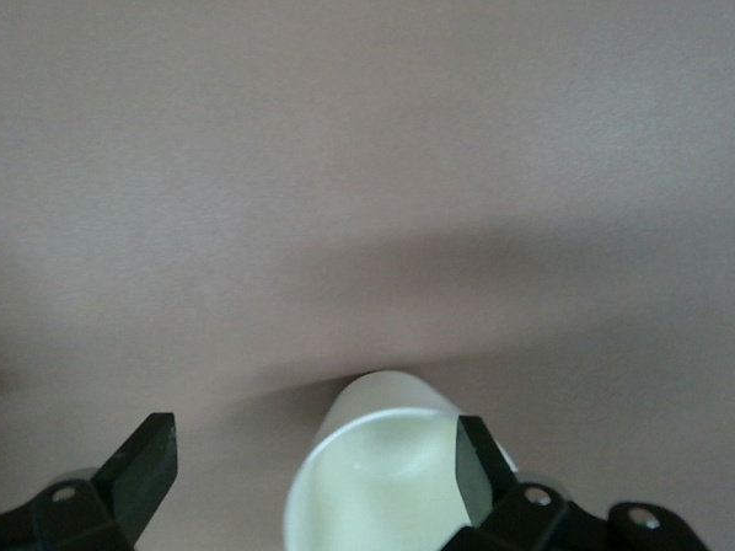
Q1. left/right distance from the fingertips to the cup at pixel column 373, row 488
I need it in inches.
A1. Right 0.9in

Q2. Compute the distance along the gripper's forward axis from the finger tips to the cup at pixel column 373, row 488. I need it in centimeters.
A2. 5.4cm

